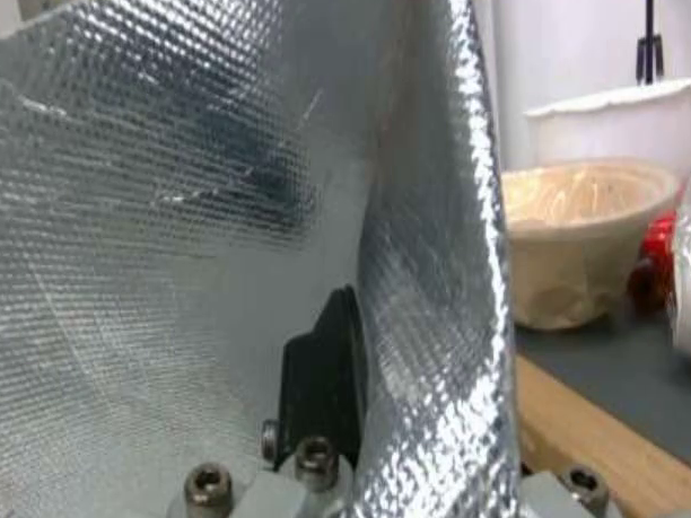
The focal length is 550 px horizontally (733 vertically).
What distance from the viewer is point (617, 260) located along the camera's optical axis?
32.7 cm

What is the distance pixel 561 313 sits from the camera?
34.5cm

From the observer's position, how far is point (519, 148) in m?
1.361

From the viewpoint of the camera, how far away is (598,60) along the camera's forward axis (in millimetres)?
1099

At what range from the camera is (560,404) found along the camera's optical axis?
0.278 meters

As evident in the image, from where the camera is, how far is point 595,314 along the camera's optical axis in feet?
1.151

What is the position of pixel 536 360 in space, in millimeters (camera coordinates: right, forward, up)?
(112, 328, -45)

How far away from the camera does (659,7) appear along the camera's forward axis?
3.139 feet

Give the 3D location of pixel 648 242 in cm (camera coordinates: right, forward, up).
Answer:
(19.2, 35.9, 0.7)

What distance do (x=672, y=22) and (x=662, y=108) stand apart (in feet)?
1.472

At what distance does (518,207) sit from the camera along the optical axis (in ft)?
1.508

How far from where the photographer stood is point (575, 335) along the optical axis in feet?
1.138

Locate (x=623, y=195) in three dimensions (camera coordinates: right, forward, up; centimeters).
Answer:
(18.2, 37.3, 3.1)
